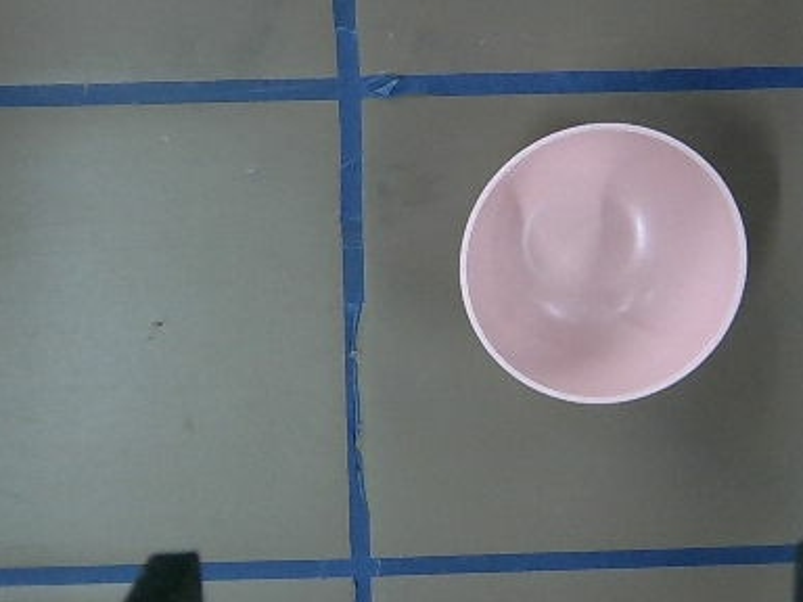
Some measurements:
To grasp the small deep pink bowl @ 605,239, what opening width is needed in meters? Just the number.

0.118

